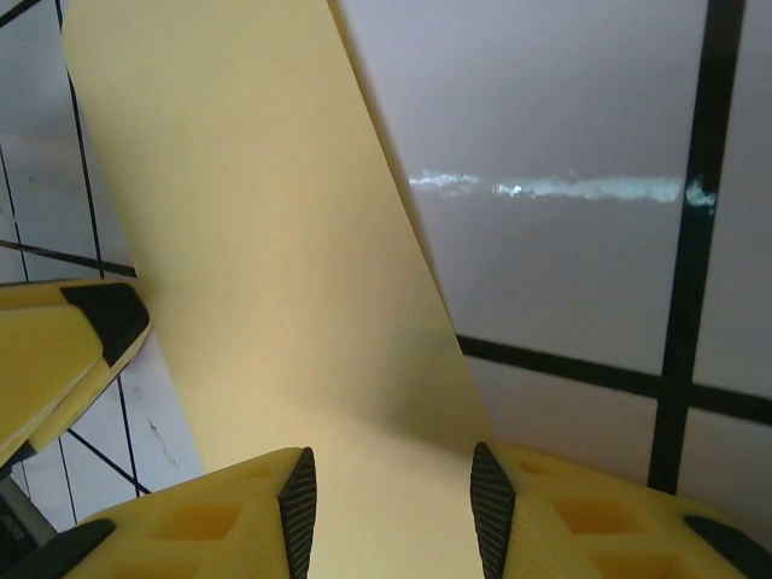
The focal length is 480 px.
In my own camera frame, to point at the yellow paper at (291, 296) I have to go up.
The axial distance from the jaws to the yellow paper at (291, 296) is 3.9 centimeters.
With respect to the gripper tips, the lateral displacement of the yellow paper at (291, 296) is 2.6 centimeters left.
